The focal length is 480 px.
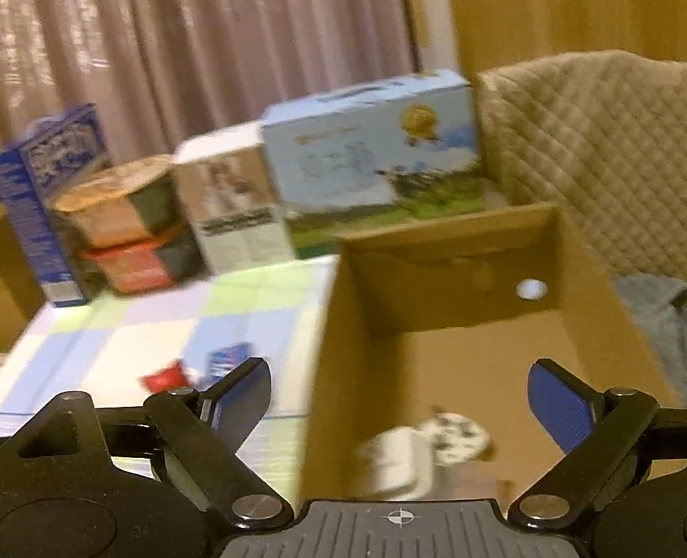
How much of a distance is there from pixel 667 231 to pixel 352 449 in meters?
0.68

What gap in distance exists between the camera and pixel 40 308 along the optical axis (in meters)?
1.25

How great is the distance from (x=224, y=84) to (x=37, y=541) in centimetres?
161.2

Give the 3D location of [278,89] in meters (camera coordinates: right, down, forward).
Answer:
(-0.216, -0.593, 1.458)

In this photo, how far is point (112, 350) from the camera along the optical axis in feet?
1.98

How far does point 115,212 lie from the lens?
24.02 inches

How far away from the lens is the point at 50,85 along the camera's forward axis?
147.1 cm

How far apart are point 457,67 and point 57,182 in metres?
0.64

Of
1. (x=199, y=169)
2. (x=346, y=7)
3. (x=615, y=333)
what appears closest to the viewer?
(x=615, y=333)

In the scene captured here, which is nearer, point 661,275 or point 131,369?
point 131,369

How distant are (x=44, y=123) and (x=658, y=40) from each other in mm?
1010

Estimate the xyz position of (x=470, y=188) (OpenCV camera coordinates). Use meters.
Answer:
(0.167, -0.120, 0.628)

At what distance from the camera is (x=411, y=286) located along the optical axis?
1.542 feet

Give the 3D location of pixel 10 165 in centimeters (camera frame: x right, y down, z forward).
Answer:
(-49.3, -15.3, 58.3)

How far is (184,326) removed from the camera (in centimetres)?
61.4

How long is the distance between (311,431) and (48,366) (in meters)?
0.51

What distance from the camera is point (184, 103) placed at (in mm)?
1470

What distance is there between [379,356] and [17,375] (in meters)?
0.54

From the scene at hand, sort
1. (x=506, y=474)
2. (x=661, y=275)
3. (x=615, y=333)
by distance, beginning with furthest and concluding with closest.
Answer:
(x=661, y=275), (x=506, y=474), (x=615, y=333)

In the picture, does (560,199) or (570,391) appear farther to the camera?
(560,199)

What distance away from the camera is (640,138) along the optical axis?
644 mm

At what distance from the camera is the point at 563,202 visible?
27.46 inches

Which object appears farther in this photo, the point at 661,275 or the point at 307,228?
the point at 661,275
